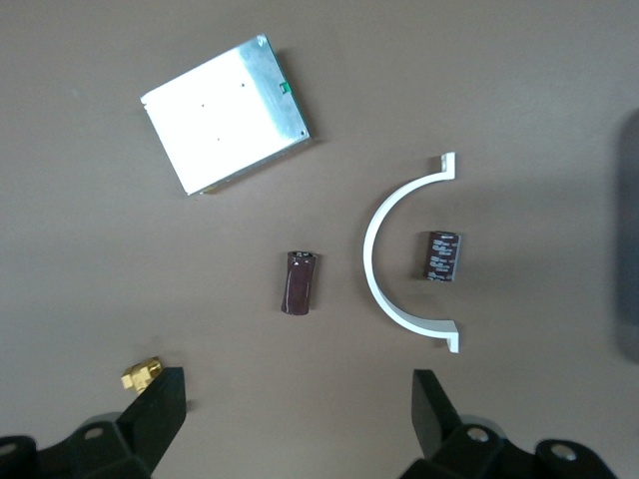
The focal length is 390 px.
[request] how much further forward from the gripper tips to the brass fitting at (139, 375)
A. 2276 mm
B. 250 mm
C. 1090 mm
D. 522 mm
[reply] B. 250 mm
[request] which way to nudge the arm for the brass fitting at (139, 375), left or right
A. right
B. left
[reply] B. left
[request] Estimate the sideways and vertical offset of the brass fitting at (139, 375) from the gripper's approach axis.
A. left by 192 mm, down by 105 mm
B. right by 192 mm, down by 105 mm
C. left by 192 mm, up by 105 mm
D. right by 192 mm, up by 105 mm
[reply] A. left by 192 mm, down by 105 mm
